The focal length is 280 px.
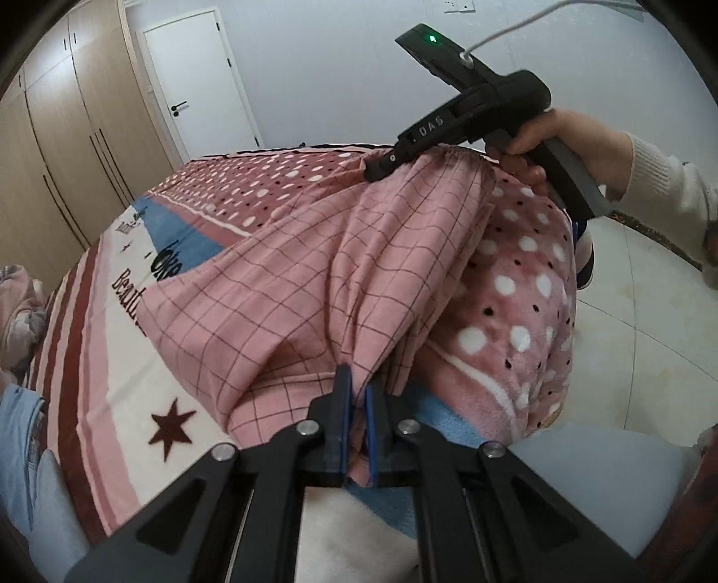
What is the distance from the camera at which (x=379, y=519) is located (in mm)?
115

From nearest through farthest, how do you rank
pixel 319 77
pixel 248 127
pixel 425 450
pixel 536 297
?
pixel 425 450 < pixel 536 297 < pixel 319 77 < pixel 248 127

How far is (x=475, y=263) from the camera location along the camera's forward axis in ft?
0.686

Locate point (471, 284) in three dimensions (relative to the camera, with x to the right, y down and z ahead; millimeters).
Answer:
(87, -14, 197)

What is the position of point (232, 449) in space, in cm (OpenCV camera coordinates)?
(-3.5, 4.1, 6.3)

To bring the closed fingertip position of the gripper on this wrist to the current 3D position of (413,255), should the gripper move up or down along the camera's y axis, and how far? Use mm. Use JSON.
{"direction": "up", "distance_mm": 59}

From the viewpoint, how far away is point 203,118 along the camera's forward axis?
1879 mm

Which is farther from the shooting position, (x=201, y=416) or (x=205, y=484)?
(x=201, y=416)

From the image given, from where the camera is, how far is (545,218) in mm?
233

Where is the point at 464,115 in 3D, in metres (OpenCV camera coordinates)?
(0.071, -0.124, 0.142)

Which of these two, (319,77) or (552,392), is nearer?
(552,392)

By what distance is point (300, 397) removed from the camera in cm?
11.7

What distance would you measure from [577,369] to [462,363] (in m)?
0.889

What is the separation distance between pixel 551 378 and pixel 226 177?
732 millimetres

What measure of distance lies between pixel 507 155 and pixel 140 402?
0.380 meters

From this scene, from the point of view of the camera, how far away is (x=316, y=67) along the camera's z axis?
1.464 m

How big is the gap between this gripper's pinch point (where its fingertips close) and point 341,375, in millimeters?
24

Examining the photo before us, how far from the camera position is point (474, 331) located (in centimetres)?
17.5

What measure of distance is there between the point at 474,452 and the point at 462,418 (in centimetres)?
8.6

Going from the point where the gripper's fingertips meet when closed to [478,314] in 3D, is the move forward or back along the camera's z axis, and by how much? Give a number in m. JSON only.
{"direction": "forward", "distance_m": 0.051}

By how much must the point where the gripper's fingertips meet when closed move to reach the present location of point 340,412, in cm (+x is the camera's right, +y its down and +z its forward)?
(-0.5, 0.2, -4.5)

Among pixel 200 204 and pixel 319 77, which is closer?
pixel 200 204

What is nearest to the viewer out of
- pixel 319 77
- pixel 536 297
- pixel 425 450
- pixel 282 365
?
pixel 425 450

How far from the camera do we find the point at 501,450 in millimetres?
62

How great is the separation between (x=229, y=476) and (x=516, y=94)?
0.238 meters

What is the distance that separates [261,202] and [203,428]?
0.313m

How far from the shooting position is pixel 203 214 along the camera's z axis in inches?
16.98
